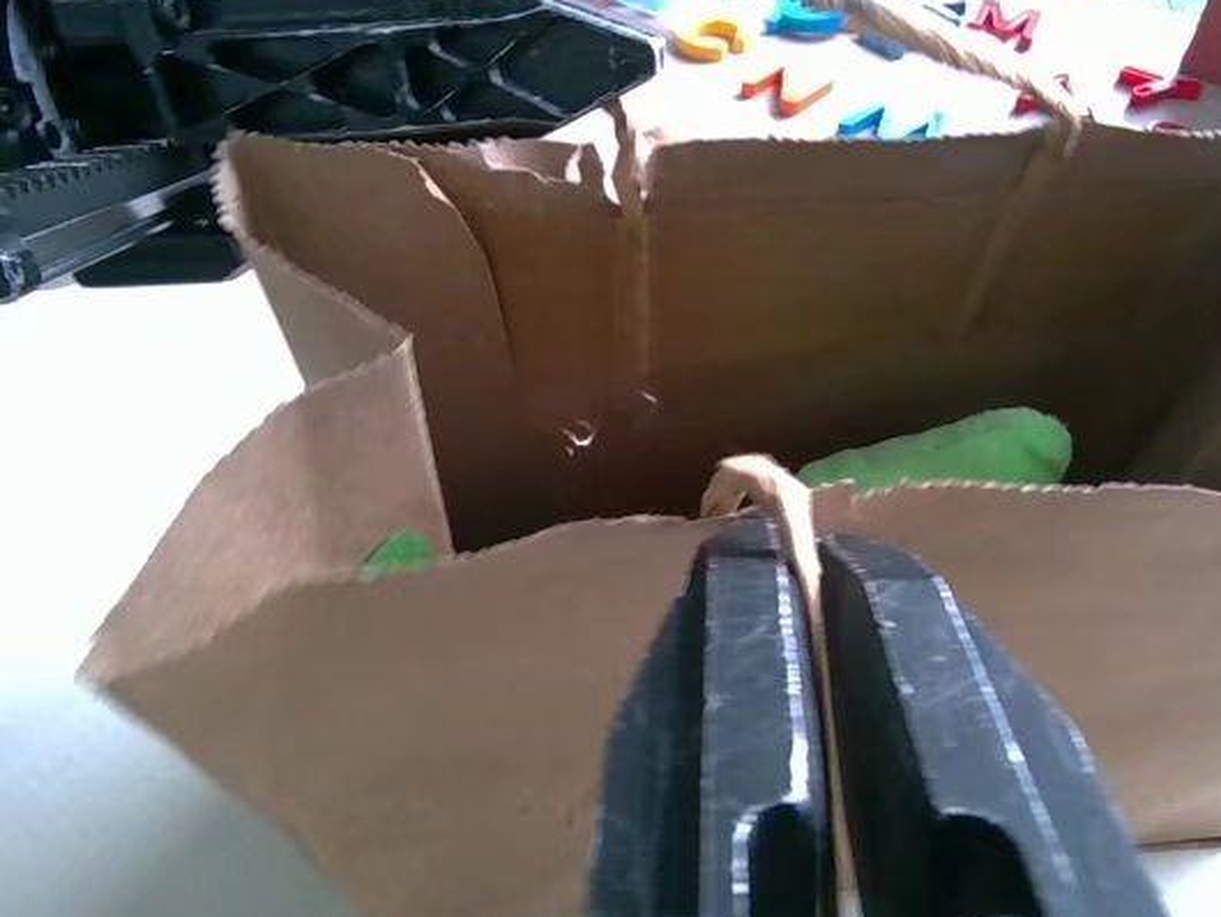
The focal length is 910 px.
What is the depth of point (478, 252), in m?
0.17
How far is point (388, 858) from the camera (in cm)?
15.4
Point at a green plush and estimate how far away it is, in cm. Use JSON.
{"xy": [943, 455], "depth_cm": 20.9}
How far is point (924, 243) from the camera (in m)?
0.20
